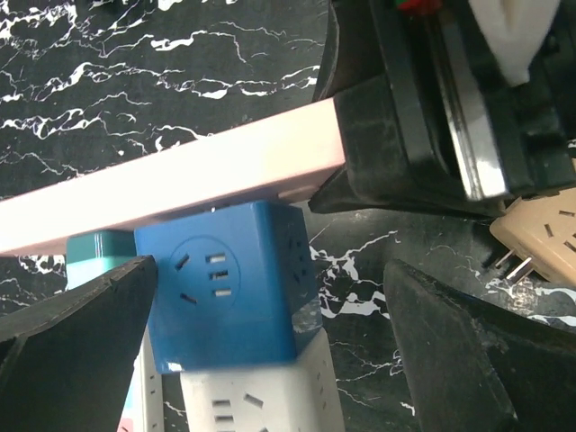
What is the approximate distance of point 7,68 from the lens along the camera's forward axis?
18.88 inches

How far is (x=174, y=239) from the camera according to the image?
0.150m

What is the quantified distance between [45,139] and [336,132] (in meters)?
0.435

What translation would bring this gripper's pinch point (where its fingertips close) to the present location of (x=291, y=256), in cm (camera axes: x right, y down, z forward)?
(0.9, -0.3, 0.4)

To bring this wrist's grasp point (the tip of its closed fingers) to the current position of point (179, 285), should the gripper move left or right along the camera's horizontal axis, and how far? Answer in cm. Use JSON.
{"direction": "left", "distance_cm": 3.4}

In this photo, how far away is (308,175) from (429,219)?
0.194m

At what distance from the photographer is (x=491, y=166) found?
6.7cm

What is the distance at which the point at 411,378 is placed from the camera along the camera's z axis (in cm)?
12.1

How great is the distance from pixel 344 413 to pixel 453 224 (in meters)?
0.172

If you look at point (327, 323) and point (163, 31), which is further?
point (163, 31)

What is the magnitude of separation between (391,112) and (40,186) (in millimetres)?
480

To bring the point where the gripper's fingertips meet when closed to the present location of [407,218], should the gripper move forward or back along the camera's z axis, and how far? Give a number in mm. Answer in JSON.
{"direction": "forward", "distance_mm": 164}

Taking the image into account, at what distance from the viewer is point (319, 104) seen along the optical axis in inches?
5.62

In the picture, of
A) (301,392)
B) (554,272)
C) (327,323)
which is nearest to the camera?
(301,392)

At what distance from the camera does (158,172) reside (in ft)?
0.527

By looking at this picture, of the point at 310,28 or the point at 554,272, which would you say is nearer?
the point at 554,272

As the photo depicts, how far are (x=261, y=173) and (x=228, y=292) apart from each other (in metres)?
0.046

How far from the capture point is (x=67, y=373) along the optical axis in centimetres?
8.7

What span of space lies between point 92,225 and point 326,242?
0.203m

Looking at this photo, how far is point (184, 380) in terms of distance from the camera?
0.154 meters

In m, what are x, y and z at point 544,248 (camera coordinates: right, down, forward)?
(0.151, 0.019, 0.233)

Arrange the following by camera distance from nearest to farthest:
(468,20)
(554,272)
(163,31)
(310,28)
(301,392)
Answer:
(468,20) < (301,392) < (554,272) < (310,28) < (163,31)

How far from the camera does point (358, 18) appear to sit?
109mm

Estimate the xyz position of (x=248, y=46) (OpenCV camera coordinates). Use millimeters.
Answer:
(-38, -164, 375)

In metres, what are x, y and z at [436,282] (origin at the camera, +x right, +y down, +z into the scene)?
(0.044, 0.020, 0.116)

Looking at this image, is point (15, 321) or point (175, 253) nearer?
point (15, 321)

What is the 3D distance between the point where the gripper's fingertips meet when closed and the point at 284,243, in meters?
0.011
